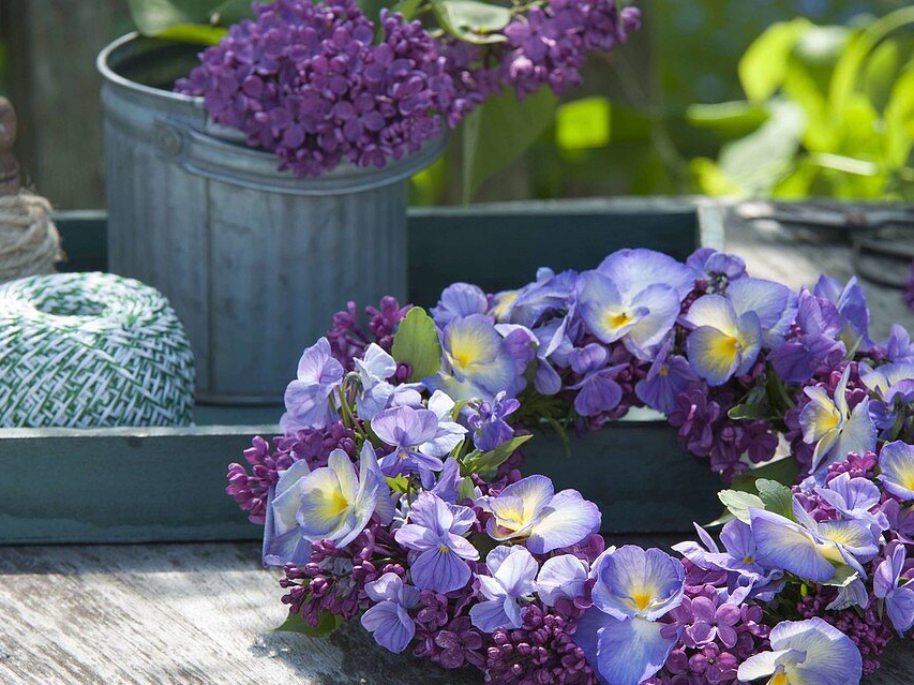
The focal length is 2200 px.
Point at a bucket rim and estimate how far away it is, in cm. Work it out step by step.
Position in the image: (245, 152)
Edges: (104, 92), (407, 177)
Size in pixels = sqrt((407 - 104)^2 + (177 - 92)^2) = 315 px
Real size ≈ 13.7 cm
Depth = focal length * real size / size in pixels = 2200 * 13.7 / 315 = 95.7 cm
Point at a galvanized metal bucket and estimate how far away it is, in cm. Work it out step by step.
Position in the image: (239, 227)
Edges: (98, 69), (328, 316)
Size in pixels = sqrt((328 - 98)^2 + (316 - 69)^2) = 338 px
Real size ≈ 15.1 cm
Depth = focal length * real size / size in pixels = 2200 * 15.1 / 338 = 98.3 cm
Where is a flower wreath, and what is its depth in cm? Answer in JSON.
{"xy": [541, 556], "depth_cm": 78.0}
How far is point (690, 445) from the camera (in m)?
0.855
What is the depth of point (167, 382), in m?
0.898
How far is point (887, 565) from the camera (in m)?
0.769
